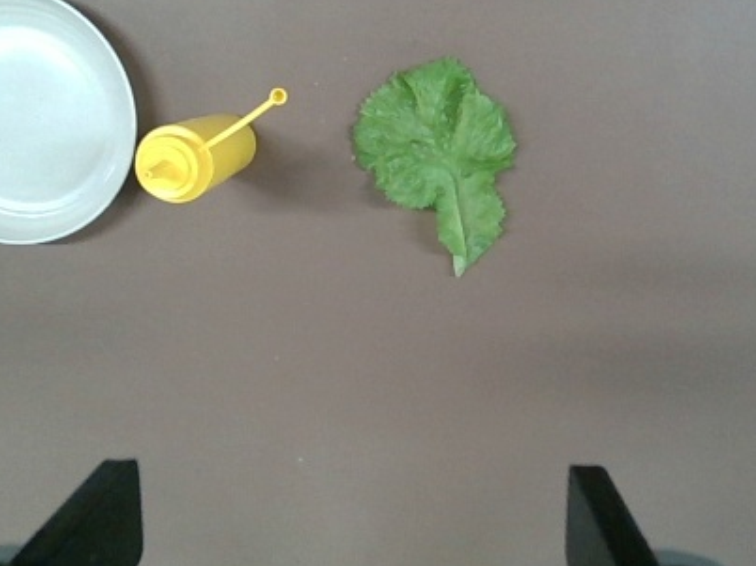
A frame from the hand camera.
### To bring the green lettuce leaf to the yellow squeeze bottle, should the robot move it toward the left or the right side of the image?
Left.

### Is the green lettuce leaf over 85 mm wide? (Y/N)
Y.

